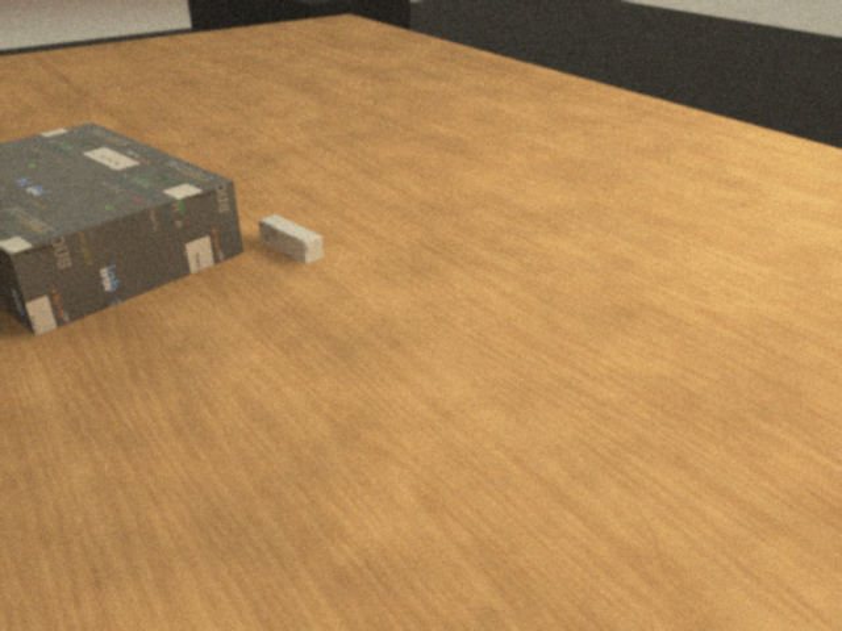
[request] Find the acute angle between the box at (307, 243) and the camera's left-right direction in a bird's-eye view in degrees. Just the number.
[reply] 44
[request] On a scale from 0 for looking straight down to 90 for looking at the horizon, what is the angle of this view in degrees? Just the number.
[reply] 59
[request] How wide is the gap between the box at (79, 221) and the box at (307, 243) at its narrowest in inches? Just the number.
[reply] 0.8
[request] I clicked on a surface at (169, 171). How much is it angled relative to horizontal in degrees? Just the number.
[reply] 0
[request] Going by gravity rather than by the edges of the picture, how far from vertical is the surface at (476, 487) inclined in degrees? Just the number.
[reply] 90
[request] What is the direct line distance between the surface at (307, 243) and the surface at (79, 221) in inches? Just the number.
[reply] 5.4
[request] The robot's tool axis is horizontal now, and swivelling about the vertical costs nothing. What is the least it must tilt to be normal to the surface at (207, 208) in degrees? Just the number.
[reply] 0
